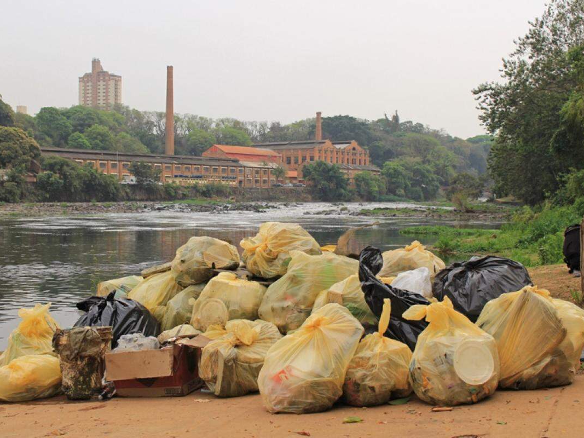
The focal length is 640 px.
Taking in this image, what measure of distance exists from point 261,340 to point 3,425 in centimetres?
168

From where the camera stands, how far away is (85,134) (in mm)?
78418

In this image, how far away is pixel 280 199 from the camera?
243ft

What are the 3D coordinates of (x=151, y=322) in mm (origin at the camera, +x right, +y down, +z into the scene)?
(-1193, 875, 5399)

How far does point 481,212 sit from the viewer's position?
4010 cm

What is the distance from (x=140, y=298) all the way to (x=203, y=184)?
2518 inches

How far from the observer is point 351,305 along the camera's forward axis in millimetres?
4623

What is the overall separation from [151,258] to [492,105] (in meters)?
15.9

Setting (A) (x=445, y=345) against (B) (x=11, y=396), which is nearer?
(A) (x=445, y=345)

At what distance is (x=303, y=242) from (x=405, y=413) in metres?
2.47

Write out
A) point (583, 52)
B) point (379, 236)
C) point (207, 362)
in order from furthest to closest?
point (379, 236), point (583, 52), point (207, 362)

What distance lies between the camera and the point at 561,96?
23351 millimetres

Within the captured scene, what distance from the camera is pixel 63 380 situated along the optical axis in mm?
4432

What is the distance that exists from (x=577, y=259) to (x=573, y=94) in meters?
14.4

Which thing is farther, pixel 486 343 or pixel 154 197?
pixel 154 197

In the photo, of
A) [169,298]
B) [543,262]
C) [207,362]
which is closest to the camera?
[207,362]

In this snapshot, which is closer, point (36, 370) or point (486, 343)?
point (486, 343)

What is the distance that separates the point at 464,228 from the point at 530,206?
3.02 metres

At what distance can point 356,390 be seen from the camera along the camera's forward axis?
147 inches

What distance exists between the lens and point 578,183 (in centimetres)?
1852

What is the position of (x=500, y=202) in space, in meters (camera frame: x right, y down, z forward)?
(16.43, -1.27, 50.54)

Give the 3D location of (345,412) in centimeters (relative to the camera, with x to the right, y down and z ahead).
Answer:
(30, 111, 365)

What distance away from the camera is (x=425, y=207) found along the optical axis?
176 ft
